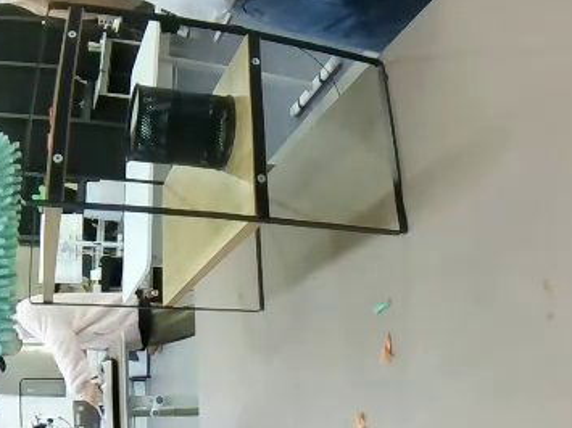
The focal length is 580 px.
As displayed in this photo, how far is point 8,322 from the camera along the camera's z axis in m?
0.629

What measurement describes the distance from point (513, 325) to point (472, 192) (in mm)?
123

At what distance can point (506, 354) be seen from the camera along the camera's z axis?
426mm

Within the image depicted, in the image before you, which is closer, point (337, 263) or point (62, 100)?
point (62, 100)

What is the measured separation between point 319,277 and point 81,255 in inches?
187.21

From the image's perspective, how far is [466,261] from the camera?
1.595 ft

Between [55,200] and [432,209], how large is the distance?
0.336 m

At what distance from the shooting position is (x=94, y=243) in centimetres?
515.1

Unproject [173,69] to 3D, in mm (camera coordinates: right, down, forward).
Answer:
(-473, -617, 2380)

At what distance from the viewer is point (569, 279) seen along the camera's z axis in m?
0.379

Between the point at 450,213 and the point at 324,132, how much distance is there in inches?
11.20

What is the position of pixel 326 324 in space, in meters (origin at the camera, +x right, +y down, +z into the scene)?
(0.050, 0.137, 0.712)

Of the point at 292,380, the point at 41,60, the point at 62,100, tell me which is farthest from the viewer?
the point at 41,60

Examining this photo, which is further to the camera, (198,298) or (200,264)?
(198,298)

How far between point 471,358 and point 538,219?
5.29 inches

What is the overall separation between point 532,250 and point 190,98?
1.203 ft

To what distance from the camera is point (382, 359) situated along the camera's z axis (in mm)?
590

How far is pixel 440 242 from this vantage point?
521mm

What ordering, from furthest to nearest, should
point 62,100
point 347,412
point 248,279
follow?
point 248,279
point 347,412
point 62,100

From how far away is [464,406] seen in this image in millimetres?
461

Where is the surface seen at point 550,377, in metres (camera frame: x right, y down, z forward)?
(0.194, 0.115, 0.381)

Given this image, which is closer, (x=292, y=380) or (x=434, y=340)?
(x=434, y=340)

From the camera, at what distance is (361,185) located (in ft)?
2.171
